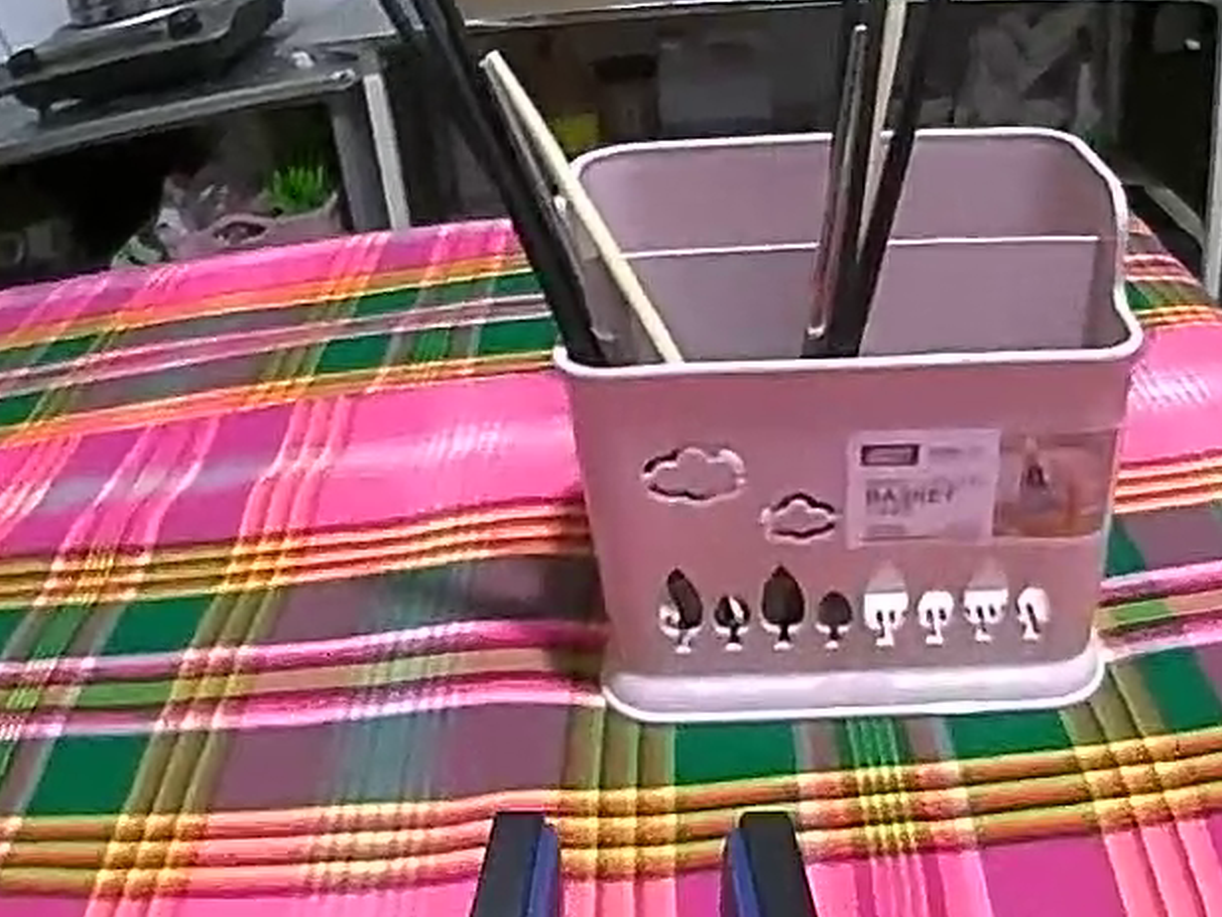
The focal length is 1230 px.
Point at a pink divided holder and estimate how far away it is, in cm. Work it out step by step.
Pixel: (885, 528)
Opposite edges: (576, 435), (1124, 414)
Size in the image = √((1124 − 576)² + (435 − 414)²) = 548 px
Physical size ≈ 13.8 cm
Distance = focal length × physical size / size in the image = 1230 × 13.8 / 548 = 31.0 cm
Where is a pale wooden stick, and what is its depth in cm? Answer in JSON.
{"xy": [598, 233], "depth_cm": 32.0}
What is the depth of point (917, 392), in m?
0.29
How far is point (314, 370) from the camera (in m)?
0.57
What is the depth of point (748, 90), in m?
1.61
